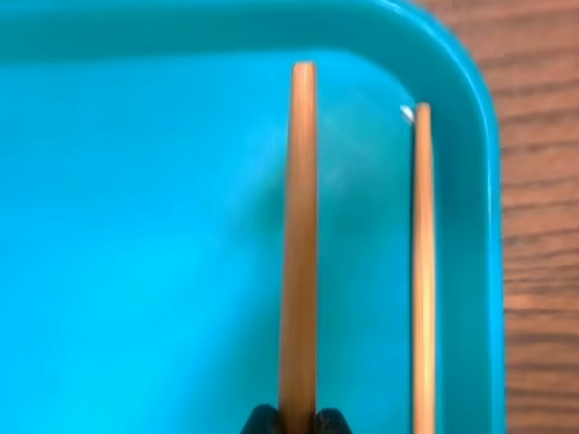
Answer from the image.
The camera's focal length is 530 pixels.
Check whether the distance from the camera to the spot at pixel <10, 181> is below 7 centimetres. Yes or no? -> No
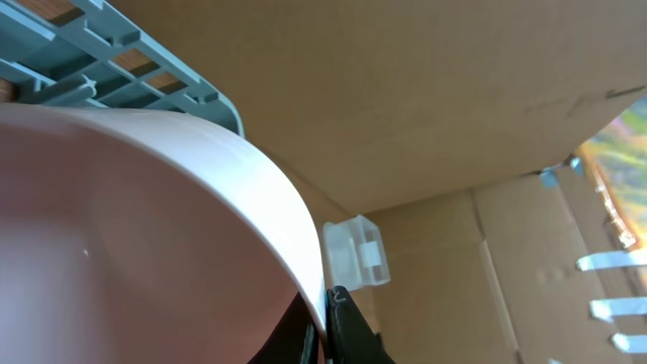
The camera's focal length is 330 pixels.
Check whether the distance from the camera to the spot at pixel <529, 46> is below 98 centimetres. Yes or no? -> Yes
